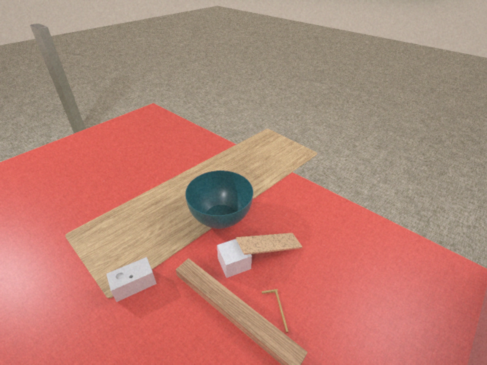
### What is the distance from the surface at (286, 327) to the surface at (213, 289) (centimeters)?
roughly 14.1 cm

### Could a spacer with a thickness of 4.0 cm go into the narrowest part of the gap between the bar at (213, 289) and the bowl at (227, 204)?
yes

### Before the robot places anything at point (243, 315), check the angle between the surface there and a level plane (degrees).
roughly 0 deg

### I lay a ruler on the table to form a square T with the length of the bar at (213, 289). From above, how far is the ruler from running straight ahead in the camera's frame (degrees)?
roughly 39 deg

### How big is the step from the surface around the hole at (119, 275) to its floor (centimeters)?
roughly 0.3 cm

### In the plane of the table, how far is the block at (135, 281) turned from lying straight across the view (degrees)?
roughly 30 deg

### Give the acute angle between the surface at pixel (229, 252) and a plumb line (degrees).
roughly 90 deg

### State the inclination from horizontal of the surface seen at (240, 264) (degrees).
roughly 89 deg

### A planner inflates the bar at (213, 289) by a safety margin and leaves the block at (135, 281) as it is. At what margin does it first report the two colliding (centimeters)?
roughly 4.0 cm

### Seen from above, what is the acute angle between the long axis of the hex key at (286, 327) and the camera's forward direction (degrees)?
roughly 10 deg

